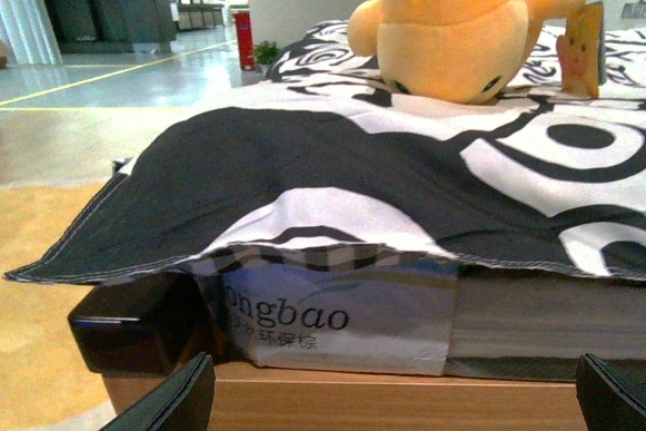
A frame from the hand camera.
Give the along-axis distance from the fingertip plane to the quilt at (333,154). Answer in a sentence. The approach depth from the fingertips to the quilt at (333,154) is about 133 mm.
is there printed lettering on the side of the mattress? Yes, there's lettering printed on its side.
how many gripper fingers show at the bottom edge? Two
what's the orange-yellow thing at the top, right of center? It's a plush toy sitting on the bed.
